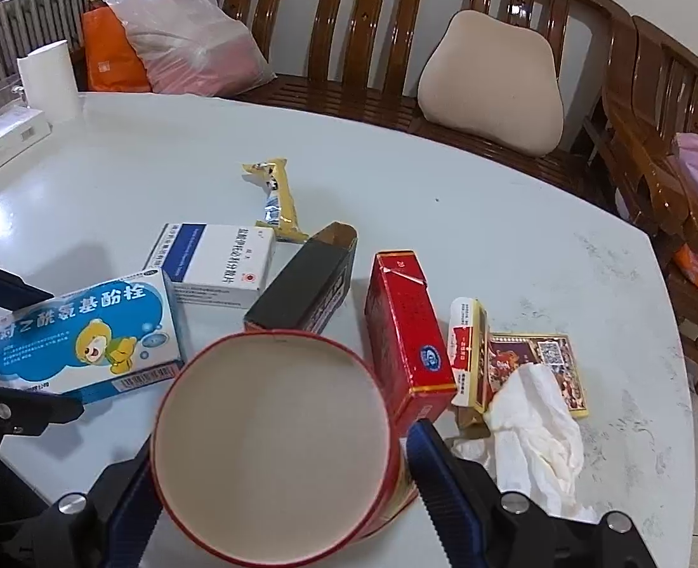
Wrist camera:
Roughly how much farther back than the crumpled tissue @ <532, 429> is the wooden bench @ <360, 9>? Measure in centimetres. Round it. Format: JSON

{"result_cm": 86}

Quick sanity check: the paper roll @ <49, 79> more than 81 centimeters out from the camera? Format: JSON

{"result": false}

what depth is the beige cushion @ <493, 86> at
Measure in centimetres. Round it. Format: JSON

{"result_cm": 92}

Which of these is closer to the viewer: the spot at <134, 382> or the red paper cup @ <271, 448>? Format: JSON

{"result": "red paper cup @ <271, 448>"}

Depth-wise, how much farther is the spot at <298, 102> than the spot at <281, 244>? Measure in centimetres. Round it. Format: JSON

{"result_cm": 72}

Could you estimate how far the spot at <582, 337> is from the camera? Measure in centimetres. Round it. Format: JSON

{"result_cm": 27}

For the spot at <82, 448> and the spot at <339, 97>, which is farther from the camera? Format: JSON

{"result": "spot at <339, 97>"}

